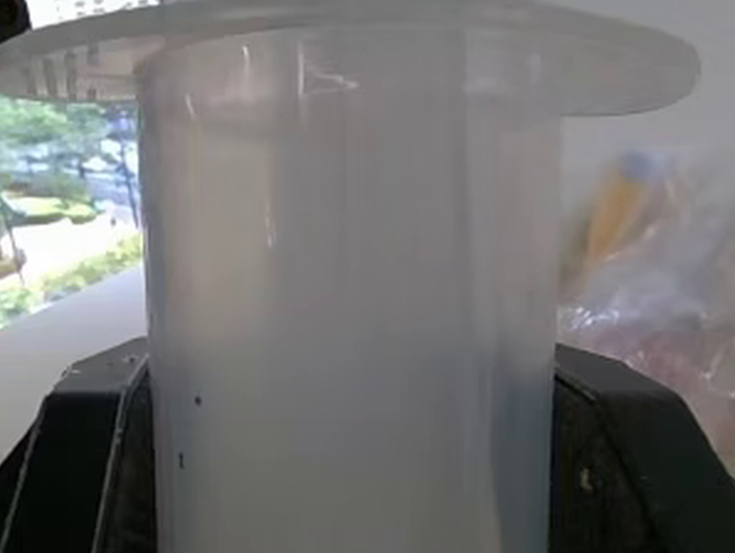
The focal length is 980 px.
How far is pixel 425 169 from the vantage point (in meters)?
0.07

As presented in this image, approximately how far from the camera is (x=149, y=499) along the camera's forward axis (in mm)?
78

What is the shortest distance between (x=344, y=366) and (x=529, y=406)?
0.01 metres

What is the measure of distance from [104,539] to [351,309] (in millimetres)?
25

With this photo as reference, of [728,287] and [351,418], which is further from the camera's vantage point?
[728,287]

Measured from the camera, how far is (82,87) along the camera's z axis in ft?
0.26

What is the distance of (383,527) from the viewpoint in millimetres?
75

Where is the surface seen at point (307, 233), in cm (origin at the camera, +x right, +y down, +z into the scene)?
(-0.5, -0.3, 7.5)

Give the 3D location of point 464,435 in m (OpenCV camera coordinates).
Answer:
(0.007, 0.012, 0.076)

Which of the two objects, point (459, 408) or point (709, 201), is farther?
point (709, 201)

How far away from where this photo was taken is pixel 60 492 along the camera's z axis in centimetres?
6.7

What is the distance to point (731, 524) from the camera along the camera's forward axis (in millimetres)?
67

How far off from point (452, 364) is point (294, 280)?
0.044ft

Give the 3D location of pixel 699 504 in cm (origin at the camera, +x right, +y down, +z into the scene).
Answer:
(2.2, 1.5, 6.9)

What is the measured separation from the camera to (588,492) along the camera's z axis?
0.08 meters

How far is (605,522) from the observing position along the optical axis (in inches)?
2.87

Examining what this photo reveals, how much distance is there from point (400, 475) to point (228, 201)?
0.03 metres

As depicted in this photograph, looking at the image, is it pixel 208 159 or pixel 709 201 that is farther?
pixel 709 201

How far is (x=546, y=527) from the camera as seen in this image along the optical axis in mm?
81
